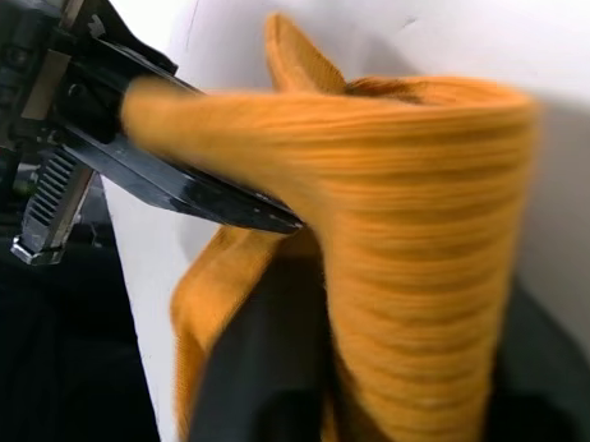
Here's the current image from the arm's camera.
Looking through the camera, the spot at pixel [302, 37] is about 4.5in away.
From where the picture was taken, the spot at pixel [307, 49] is about 4.4in away.
Seen from the camera, the spot at pixel [113, 128] lies at a depth of 4.9in.
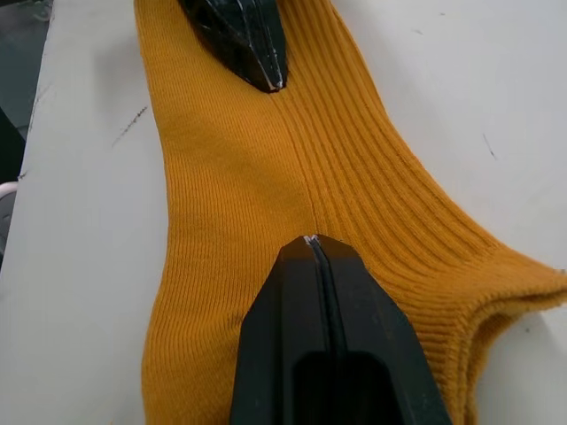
Looking through the camera, the spot at pixel [365, 279] is about 2.8in away.
From where the picture was taken, the spot at pixel [218, 359] is about 3.0in away.
Seen from the camera, the spot at pixel [346, 397] lies at a depth of 2.3in.
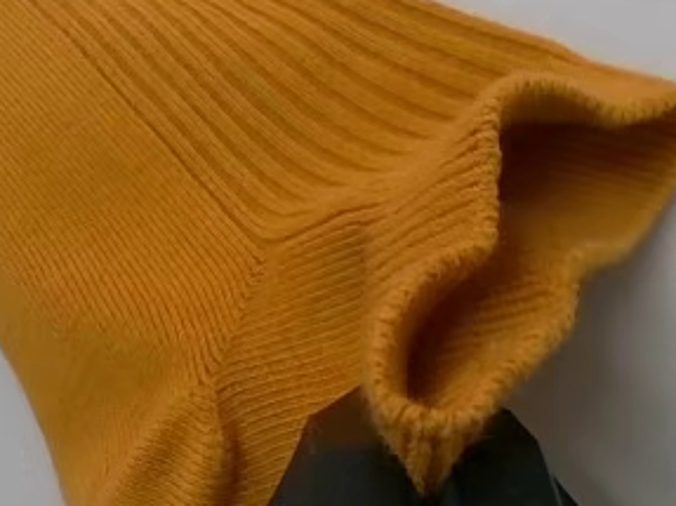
Looking through the camera, the spot at pixel [328, 8] is about 5.2in away.
From where the picture was taken, the spot at pixel [67, 109] is about 5.4in away.
Seen from the camera, the spot at pixel [248, 441] lies at a depth of 4.0in.
